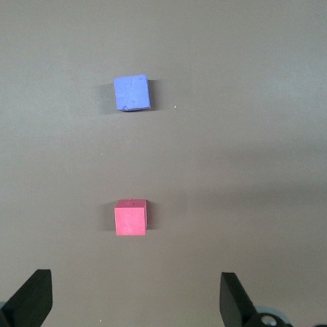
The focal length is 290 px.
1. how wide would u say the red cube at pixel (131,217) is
6.6 centimeters.
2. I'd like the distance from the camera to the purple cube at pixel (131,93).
52.8 centimeters.
